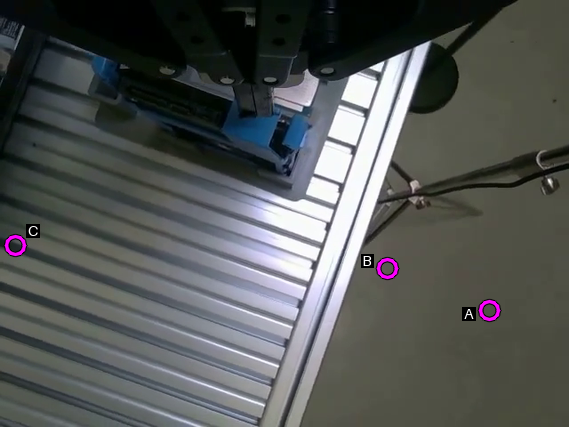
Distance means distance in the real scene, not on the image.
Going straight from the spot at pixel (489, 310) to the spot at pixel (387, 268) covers 368 millimeters.
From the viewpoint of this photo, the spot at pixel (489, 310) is 1140 millimeters away.
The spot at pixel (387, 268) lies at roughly 1131 millimeters from the camera.
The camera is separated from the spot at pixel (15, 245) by 339 millimeters.
